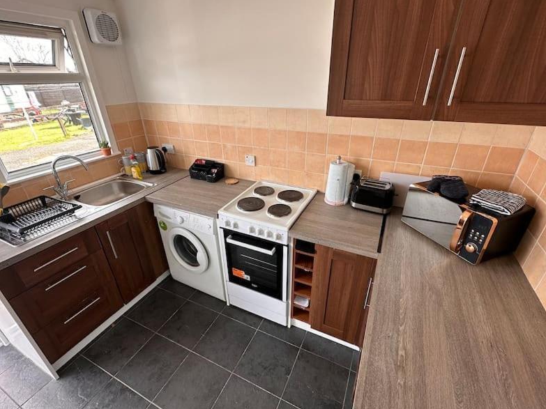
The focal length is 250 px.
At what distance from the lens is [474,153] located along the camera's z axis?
1.40 m

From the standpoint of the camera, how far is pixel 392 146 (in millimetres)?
1579

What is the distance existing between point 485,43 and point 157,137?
2428mm

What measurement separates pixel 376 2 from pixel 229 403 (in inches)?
83.2

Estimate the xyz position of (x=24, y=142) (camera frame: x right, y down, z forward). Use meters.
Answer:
(-1.75, -0.44, 1.78)

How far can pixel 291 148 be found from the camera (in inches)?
73.6

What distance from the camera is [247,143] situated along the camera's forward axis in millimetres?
2015

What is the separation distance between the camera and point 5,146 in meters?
1.67

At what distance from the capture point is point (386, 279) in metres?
1.09

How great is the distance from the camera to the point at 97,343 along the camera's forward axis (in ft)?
5.88

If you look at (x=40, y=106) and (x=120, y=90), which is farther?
(x=120, y=90)

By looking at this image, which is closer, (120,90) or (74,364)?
(74,364)

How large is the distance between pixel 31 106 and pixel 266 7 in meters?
1.77

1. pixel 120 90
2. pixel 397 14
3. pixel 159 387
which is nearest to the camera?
pixel 397 14

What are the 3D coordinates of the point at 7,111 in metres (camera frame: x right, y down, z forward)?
(-1.75, -0.61, 1.66)

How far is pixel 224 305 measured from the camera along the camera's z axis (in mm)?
2086

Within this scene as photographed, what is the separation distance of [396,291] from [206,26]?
6.70 feet

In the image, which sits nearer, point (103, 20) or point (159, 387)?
point (159, 387)

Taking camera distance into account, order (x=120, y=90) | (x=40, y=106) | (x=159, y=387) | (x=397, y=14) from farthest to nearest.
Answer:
1. (x=120, y=90)
2. (x=40, y=106)
3. (x=159, y=387)
4. (x=397, y=14)

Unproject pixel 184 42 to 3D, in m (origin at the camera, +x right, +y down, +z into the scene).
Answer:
(-0.68, -1.24, 1.93)

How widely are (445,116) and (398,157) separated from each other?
0.52 meters

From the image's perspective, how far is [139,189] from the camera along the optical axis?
2.20 meters

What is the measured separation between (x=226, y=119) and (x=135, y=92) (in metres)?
1.03
